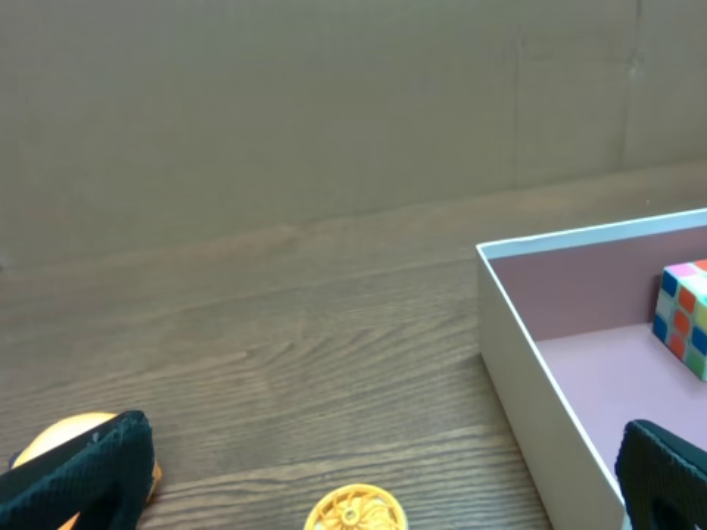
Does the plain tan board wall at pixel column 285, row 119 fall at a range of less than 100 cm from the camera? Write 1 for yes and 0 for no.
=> 1
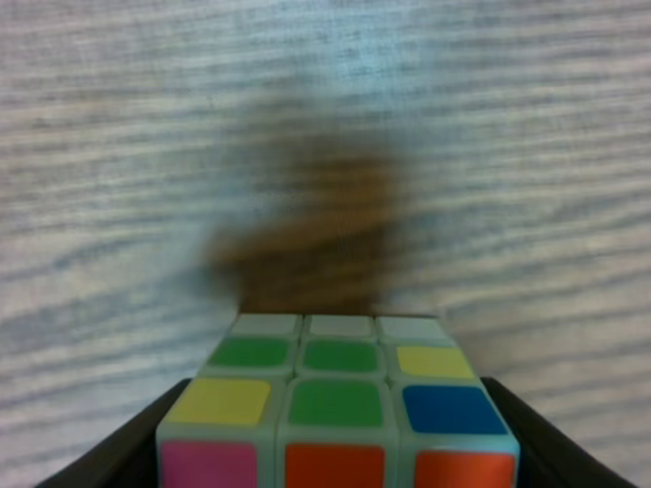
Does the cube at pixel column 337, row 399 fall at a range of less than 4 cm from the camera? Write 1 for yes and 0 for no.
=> 0
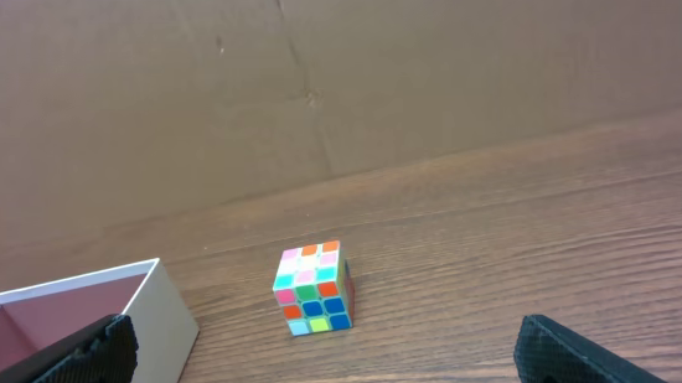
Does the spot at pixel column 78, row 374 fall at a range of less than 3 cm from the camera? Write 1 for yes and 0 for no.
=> 0
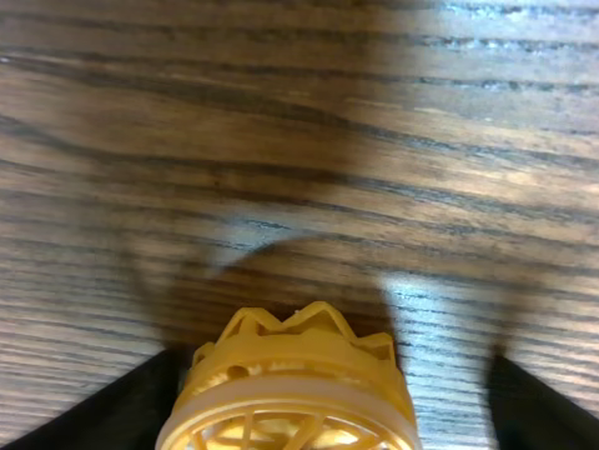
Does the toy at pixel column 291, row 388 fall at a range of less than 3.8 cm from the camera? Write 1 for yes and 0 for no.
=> 0
